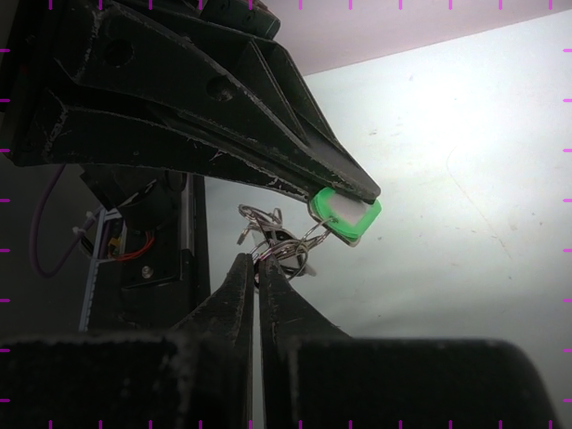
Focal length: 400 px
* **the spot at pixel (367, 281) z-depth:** 16 inches
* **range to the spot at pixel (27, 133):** 4 inches
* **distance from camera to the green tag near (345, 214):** 6 inches
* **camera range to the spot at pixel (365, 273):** 17 inches
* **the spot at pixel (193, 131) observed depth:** 5 inches
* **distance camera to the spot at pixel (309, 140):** 6 inches
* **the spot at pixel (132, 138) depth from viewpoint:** 5 inches
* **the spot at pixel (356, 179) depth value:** 6 inches
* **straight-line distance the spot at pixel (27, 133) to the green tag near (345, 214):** 4 inches
